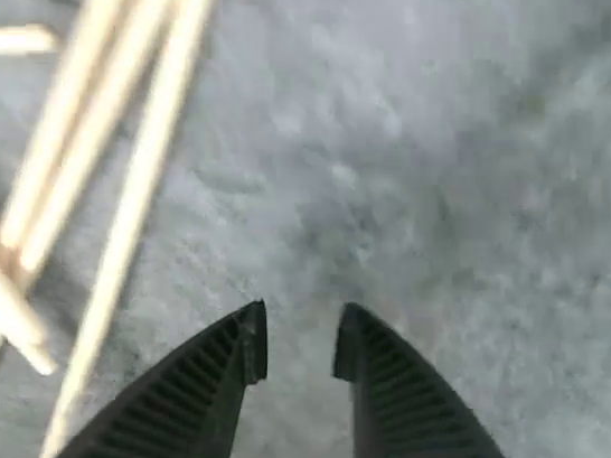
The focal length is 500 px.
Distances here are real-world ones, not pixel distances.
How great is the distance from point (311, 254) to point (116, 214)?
0.170 ft

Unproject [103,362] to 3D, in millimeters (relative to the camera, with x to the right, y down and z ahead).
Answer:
(-58, 38, 144)

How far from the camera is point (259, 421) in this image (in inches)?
5.97

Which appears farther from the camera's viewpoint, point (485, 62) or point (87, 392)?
point (87, 392)

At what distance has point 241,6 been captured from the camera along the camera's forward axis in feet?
0.385

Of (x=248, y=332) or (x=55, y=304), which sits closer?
(x=248, y=332)

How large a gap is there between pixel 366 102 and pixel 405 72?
0.012 meters

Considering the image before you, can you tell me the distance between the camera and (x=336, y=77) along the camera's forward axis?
0.123 m

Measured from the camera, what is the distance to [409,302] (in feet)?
0.462

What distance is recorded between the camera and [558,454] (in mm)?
159

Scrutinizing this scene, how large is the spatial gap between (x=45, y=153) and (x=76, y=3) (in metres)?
0.035

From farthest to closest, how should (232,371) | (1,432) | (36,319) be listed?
1. (1,432)
2. (36,319)
3. (232,371)

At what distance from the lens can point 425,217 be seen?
0.133m

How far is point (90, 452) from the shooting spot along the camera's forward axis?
0.079m

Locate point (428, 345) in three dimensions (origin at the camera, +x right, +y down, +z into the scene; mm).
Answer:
(35, 34, 145)

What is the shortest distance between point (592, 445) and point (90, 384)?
0.155m

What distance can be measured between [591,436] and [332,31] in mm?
143

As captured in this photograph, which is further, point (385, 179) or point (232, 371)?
point (385, 179)

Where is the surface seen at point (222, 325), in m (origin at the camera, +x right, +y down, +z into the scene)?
(-0.019, 0.021, 0.112)

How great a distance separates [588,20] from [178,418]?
0.125m

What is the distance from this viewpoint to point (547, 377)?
150 millimetres

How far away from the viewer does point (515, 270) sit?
138 mm

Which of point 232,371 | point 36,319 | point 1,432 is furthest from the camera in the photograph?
point 1,432
